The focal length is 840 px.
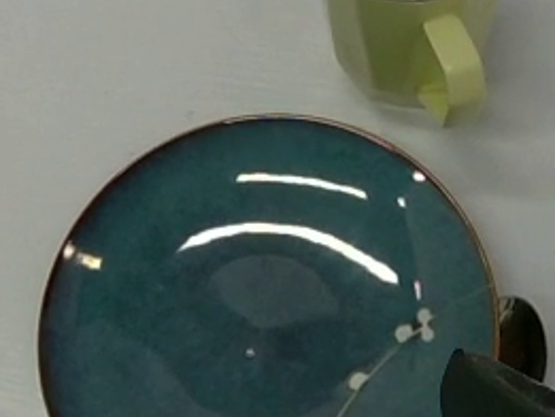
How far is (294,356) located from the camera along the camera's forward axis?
0.397 m

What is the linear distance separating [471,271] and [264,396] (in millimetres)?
110

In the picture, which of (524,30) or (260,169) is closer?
(260,169)

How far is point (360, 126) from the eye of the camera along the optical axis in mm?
447

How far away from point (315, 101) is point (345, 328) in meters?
0.128

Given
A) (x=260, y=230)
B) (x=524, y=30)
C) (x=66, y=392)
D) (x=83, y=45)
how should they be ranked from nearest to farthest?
(x=66, y=392)
(x=260, y=230)
(x=524, y=30)
(x=83, y=45)

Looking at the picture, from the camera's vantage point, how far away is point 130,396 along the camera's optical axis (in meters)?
0.391

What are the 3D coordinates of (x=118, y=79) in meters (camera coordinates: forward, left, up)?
(0.478, 0.092, 0.074)

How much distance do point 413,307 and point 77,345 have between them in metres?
0.160

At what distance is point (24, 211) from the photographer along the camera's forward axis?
1.479 ft

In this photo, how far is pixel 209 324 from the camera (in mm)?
407

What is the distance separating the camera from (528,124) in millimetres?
436

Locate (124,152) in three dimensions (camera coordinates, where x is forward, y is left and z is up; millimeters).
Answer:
(458, 85, 31)

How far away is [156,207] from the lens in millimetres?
421

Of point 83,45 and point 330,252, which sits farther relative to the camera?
point 83,45

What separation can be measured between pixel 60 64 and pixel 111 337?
0.579ft

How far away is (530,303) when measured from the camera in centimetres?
40.0

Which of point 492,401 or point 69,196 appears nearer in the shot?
point 492,401

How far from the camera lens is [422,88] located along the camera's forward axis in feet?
1.314

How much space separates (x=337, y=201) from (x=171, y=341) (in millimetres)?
106

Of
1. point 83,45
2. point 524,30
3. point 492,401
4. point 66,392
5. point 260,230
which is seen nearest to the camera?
point 492,401

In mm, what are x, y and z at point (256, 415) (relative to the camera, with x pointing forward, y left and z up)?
(387, 10, -96)

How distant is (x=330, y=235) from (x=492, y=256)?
77mm
